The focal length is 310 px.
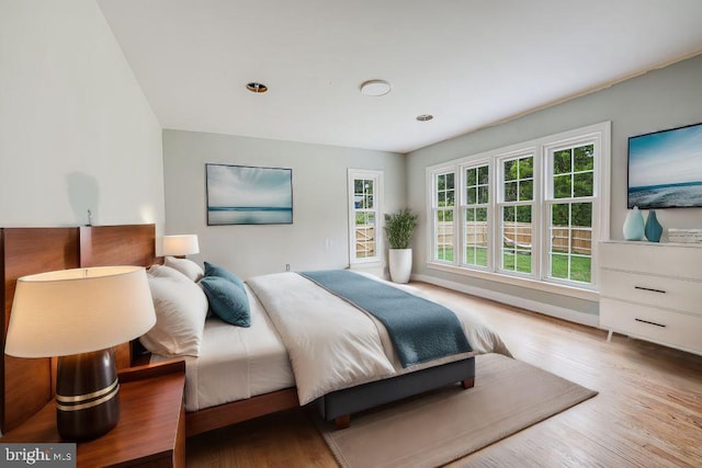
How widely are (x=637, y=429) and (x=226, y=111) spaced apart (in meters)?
4.49

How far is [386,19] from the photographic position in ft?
6.71

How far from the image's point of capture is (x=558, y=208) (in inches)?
145

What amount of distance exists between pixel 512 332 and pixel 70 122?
389cm

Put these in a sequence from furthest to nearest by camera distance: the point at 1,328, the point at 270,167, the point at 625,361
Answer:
the point at 270,167 > the point at 625,361 > the point at 1,328

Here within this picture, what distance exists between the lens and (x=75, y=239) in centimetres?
137

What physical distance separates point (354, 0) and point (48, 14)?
150 cm

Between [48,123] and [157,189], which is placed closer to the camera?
[48,123]

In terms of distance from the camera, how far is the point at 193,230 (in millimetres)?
4422

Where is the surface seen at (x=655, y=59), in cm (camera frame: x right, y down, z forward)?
(263, -151, 264)

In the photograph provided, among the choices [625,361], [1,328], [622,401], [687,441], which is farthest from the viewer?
[625,361]

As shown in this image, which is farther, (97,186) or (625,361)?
(625,361)

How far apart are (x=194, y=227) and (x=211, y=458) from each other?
3.42 metres

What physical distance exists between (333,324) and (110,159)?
1771 mm

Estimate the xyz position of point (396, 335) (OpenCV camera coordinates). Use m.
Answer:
(0.28, 0.64, 1.91)

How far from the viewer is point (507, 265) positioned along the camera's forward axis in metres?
4.34

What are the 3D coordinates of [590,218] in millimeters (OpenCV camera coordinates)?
(2658, -170, 3387)

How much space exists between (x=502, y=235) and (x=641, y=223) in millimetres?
1668

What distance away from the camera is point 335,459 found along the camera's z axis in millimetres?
1625

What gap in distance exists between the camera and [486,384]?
230 centimetres

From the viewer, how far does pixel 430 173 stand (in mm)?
5500

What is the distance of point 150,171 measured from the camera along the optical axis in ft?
11.0

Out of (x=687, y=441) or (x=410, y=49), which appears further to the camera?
(x=410, y=49)
